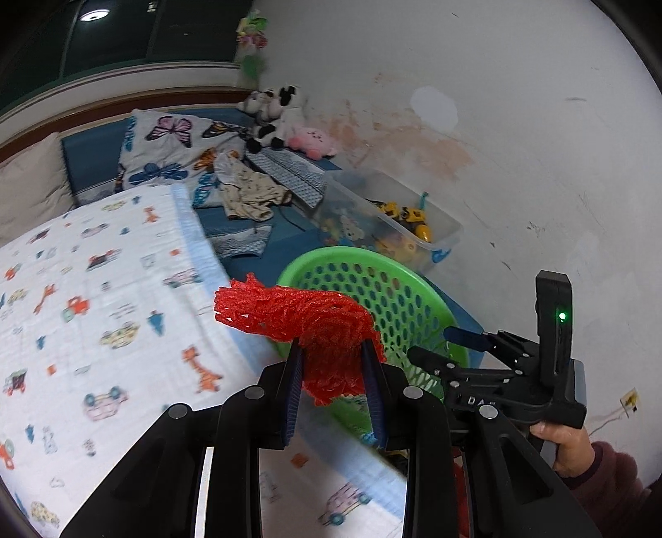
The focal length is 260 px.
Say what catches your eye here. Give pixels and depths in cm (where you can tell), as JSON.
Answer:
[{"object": "green basket", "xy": [397, 282], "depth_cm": 40.4}, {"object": "cartoon-print sheet", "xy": [83, 298]}, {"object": "red foam net", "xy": [302, 321]}]

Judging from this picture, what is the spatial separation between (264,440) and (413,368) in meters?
0.371

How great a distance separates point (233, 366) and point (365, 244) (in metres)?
0.615

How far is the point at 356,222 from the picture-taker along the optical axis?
2.506ft

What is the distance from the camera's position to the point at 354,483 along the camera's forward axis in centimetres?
16.3

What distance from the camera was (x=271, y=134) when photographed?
1.022 meters

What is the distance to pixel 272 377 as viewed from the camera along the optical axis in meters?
0.089

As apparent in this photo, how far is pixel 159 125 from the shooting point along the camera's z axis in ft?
2.346

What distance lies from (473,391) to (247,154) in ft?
4.140

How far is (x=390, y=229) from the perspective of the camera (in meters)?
0.685

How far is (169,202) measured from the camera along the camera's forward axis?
363 mm

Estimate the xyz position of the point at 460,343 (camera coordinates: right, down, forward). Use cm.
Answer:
(14.5, 6.9, 25.3)

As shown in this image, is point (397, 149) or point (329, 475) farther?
point (397, 149)

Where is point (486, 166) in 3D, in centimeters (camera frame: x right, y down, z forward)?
(51.3, -37.7, 65.7)

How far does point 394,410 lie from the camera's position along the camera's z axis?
2.80 inches

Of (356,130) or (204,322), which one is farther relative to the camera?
(356,130)

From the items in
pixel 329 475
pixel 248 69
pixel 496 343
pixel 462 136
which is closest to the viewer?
pixel 329 475

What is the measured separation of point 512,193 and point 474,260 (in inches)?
11.01
